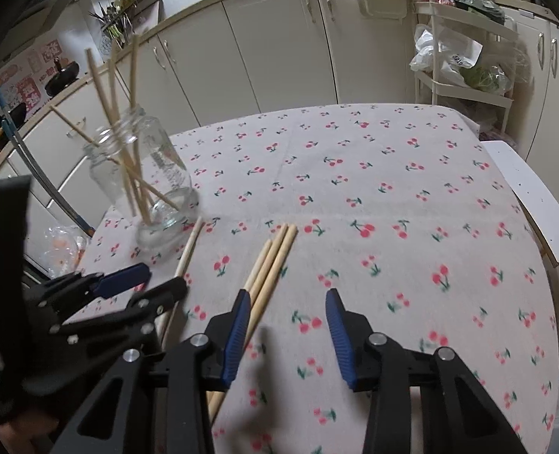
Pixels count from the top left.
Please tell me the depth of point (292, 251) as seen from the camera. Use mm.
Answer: ~166mm
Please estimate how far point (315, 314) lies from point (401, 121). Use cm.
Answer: ~23.9cm
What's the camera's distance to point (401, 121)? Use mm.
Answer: ~230mm
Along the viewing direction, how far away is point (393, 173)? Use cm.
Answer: ~18.6cm
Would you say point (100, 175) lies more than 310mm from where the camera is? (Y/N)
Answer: N
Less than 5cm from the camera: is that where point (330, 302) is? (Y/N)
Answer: N
